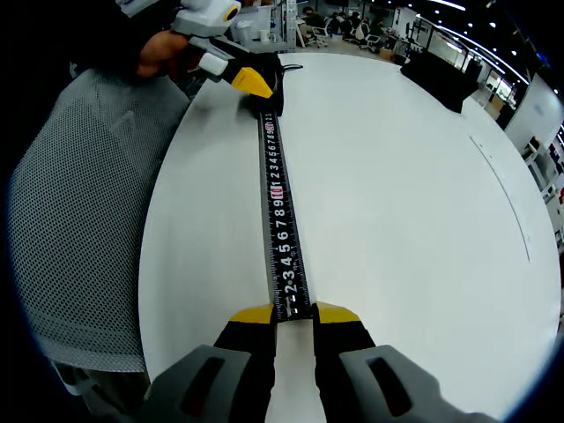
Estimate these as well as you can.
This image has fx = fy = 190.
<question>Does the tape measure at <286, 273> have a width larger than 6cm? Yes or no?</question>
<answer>No.</answer>
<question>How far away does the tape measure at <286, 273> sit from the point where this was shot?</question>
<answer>12.2cm.</answer>
